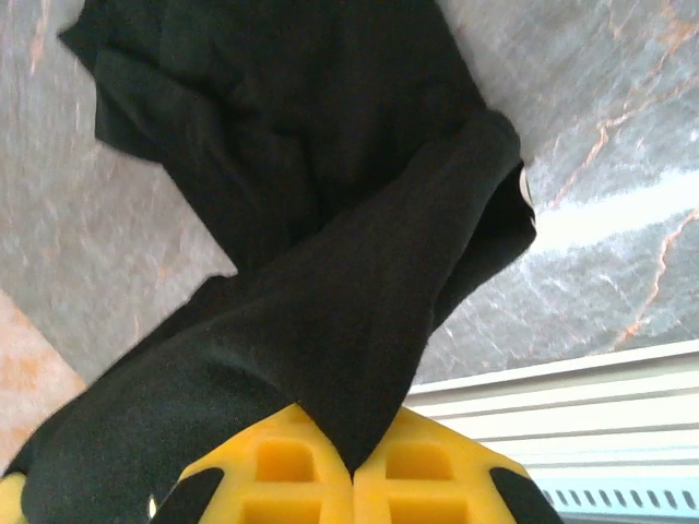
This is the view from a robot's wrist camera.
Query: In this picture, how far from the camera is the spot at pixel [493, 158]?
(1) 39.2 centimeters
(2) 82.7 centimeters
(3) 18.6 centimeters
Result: 3
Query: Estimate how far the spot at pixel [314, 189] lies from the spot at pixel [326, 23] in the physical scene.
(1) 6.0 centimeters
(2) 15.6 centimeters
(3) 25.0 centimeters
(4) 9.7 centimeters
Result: 4
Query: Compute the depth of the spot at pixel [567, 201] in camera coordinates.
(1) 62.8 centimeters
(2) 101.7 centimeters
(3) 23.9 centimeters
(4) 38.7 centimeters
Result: 3
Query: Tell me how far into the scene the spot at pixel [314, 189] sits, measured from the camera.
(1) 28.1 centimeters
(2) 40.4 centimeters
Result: 1
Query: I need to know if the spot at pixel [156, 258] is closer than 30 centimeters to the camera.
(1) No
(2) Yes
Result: 1
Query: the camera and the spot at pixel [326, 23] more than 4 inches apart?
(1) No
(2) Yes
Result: 2
